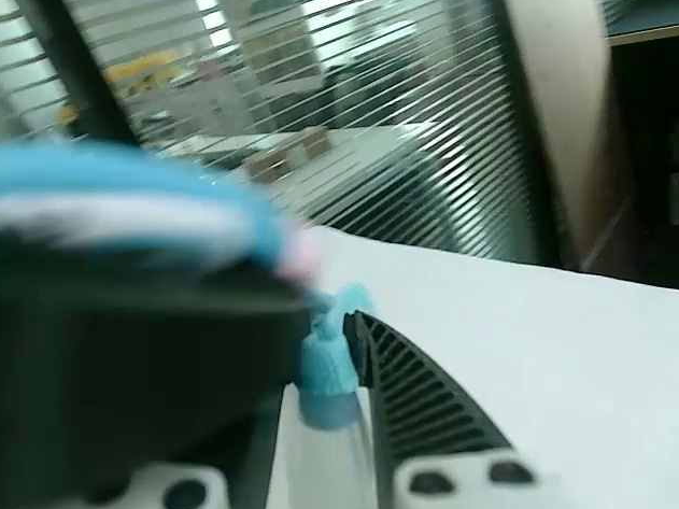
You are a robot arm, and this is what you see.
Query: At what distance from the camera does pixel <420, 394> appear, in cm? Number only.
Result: 9.9
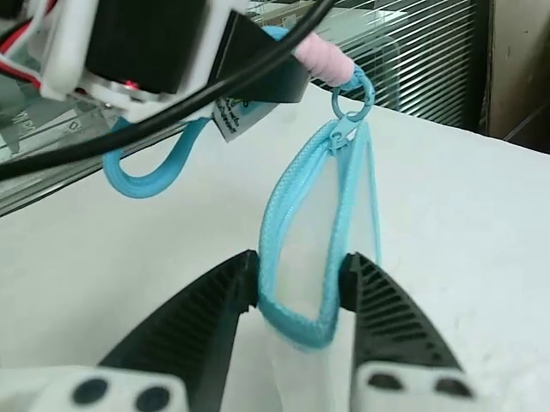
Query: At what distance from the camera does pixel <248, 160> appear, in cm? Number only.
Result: 53.4
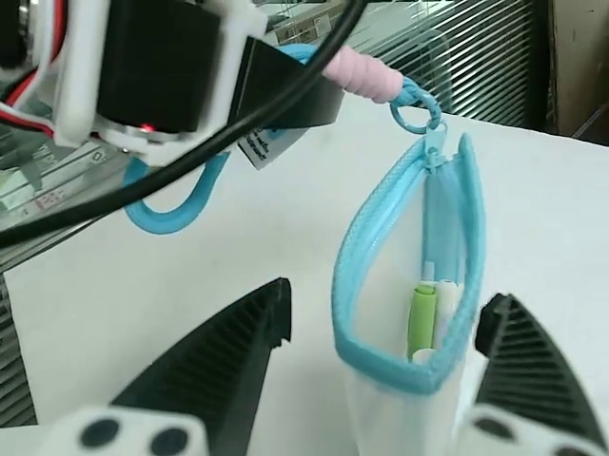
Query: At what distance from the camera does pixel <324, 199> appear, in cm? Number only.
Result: 52.1
